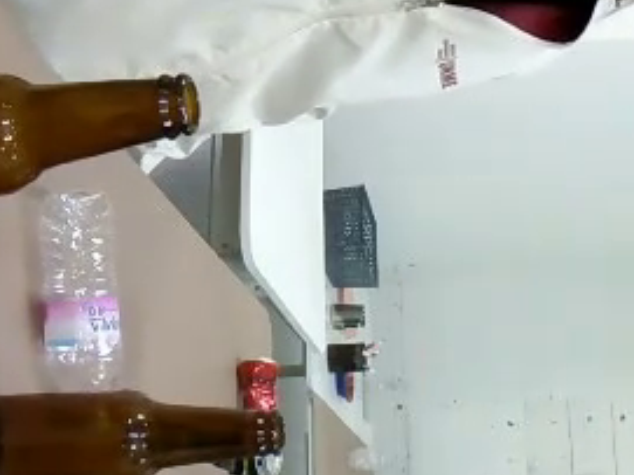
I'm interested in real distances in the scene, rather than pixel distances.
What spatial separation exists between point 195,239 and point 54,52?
1.163 ft

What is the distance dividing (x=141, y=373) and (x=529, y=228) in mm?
2935

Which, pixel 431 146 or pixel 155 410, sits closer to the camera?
pixel 155 410

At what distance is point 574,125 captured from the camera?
106.65 inches

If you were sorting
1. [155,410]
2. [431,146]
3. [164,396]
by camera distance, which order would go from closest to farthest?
[155,410] < [164,396] < [431,146]

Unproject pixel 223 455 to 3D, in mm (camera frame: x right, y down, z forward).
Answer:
(-52, 118, 449)

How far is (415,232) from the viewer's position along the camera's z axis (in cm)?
365.1

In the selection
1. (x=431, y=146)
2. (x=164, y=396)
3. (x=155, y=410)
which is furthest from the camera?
(x=431, y=146)

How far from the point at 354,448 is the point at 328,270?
59.1cm

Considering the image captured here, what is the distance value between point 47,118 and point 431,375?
352.5 centimetres

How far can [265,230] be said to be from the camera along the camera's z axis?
1.31 m

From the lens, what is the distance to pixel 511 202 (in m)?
3.29

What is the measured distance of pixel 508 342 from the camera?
370.2 centimetres

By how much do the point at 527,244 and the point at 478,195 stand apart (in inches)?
21.04

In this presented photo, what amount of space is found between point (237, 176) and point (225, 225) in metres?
0.08

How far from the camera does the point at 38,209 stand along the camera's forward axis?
59.3 cm

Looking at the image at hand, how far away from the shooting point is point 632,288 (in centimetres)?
361.4

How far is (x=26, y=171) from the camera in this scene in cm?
35.3

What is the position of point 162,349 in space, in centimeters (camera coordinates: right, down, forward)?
(-15.4, 10.9, 82.2)

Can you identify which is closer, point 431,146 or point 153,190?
point 153,190

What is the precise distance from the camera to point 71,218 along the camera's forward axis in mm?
597

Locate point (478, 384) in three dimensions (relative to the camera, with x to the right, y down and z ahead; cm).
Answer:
(72.1, 65.1, 367.9)
